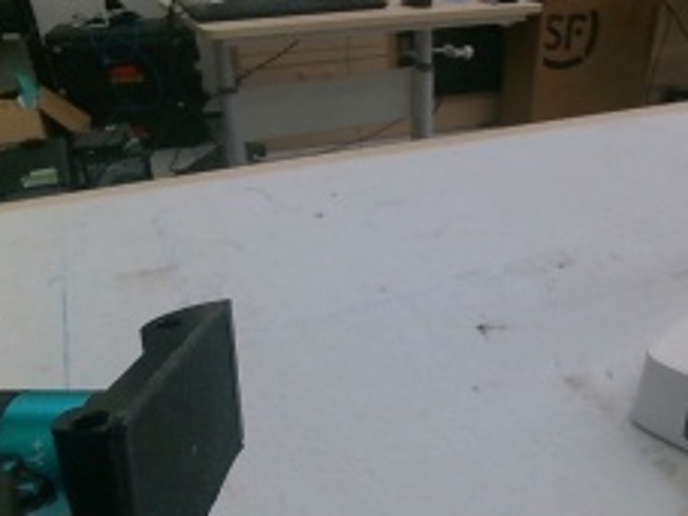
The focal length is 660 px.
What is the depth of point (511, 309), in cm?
30.3
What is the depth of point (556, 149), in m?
0.50
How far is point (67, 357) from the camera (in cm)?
27.3
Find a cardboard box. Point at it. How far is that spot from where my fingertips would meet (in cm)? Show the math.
Where the fingertips would meet: at (467, 371), depth ~ 11.2 cm
Cardboard box: at (577, 52), depth ~ 255.0 cm
Forward = object depth - fingertip depth = 255.0 - 11.2 = 243.8 cm
Right of the fingertips ~ 66.7 cm
Down from the fingertips ~ -110.1 cm
Distance = sqrt(forward**2 + right**2 + down**2) = sqrt(243.8**2 + 66.7**2 + (-110.1)**2) = 275.7 cm
